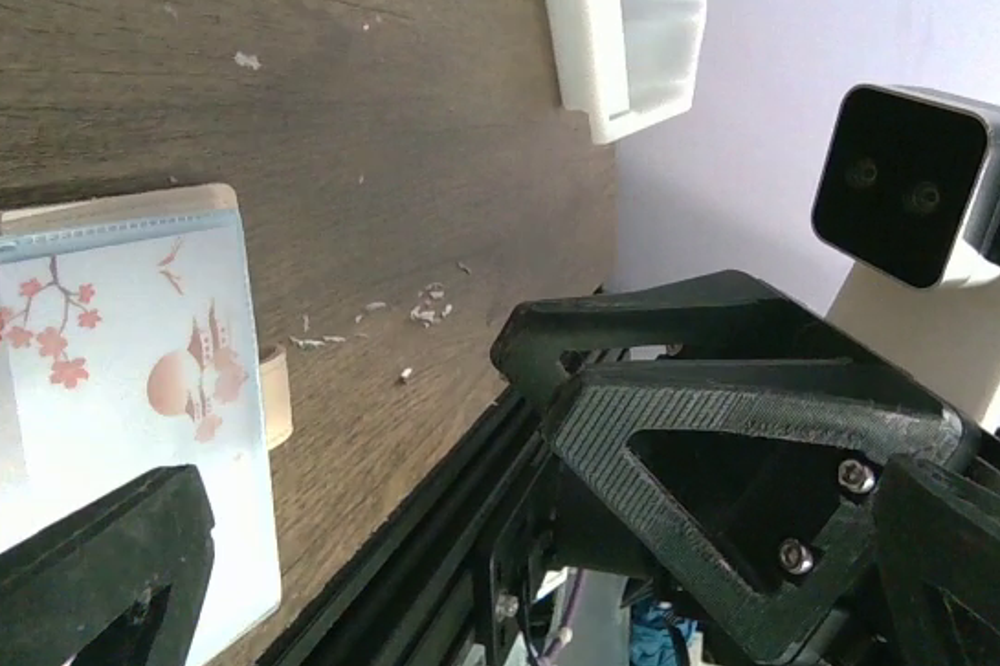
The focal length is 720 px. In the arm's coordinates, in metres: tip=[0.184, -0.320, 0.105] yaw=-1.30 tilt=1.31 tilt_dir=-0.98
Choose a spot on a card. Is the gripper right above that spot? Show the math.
Card: at (112, 356)
Going straight down, the gripper lands at: (39, 440)
Gap right in the picture ≈ 0.015 m
Gap up in the picture ≈ 0.010 m
Picture right, in the arm's axes = (cos(yaw), sin(yaw)) = (cos(-1.30), sin(-1.30)) = (0.267, -0.964)
Picture up, in the arm's axes = (-sin(yaw), cos(yaw)) = (0.964, 0.267)
Move = gap right · picture right + gap up · picture up = 0.015 · (0.267, -0.964) + 0.010 · (0.964, 0.267) = (0.014, -0.012) m
Goal = tip + move = (0.184, -0.320) + (0.014, -0.012) = (0.198, -0.332) m
Distance to move = √(0.014² + (-0.012)²) = 0.018 m
Lined up (within 0.02 m)? 0.018 < 0.02, so yes
